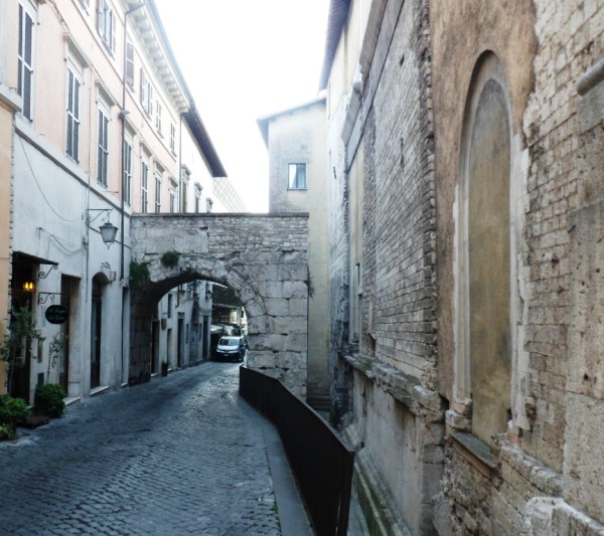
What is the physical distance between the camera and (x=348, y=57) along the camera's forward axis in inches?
639

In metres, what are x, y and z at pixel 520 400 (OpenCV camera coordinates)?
(1.19, 0.72, 3.74)

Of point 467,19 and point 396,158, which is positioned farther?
point 396,158

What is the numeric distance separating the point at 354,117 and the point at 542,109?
10515 millimetres

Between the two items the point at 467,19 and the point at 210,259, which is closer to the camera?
the point at 467,19

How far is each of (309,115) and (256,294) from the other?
906 centimetres

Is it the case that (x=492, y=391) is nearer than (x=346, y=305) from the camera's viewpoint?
Yes

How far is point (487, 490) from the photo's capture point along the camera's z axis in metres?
4.36

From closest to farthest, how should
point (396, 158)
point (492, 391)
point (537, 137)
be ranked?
point (537, 137) < point (492, 391) < point (396, 158)

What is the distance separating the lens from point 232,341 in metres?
35.7

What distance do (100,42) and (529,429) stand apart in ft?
44.7

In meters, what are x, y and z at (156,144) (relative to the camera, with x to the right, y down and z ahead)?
(-4.47, -3.80, 21.12)

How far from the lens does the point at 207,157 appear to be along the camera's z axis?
32.2 metres

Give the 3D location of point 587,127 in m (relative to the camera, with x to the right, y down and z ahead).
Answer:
(1.08, -0.53, 2.60)

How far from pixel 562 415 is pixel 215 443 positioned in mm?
6987

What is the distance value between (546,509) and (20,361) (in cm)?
819

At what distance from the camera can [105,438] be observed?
948 centimetres

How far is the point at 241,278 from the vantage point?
1731 cm

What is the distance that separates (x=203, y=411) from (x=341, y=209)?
237 inches

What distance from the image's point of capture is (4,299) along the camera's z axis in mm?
9367

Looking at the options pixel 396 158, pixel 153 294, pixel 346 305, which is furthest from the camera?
pixel 153 294

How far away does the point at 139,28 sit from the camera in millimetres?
18500

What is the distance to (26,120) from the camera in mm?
10375
